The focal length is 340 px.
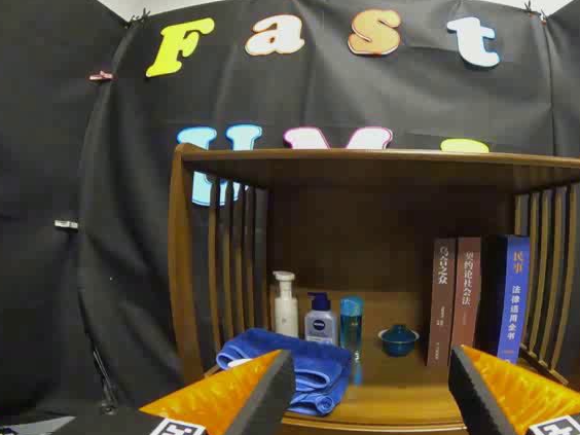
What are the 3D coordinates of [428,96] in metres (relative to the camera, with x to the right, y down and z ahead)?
(0.464, -0.497, 1.040)

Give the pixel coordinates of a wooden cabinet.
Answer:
(391,181)

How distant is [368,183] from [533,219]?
0.309 meters

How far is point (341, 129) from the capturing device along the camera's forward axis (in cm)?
109.8

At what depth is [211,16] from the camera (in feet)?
4.141

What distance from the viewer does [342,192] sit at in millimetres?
700

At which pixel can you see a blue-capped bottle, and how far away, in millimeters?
(321, 319), 590 millimeters

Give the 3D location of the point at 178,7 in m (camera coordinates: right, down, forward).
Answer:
(-0.664, -1.196, 1.336)

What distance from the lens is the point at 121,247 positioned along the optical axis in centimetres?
117.9

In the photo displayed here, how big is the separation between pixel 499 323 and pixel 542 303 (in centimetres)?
9.4

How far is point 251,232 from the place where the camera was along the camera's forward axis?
64.4 cm

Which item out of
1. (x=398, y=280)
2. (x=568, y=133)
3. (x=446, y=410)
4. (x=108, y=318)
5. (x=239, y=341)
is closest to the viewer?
(x=446, y=410)

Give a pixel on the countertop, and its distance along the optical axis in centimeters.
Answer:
[406, 402], 38.1 centimeters

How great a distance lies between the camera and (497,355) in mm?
432

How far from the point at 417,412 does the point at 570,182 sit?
17.34 inches

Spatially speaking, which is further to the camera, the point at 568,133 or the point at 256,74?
the point at 256,74

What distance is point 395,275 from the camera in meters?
0.658

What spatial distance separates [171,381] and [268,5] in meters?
1.848

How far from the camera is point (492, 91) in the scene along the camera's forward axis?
980 mm

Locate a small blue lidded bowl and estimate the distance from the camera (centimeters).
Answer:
[398,338], 53.9 centimeters

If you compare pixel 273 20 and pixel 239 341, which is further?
pixel 273 20

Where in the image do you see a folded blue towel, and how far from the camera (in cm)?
[309, 366], 42.2 cm
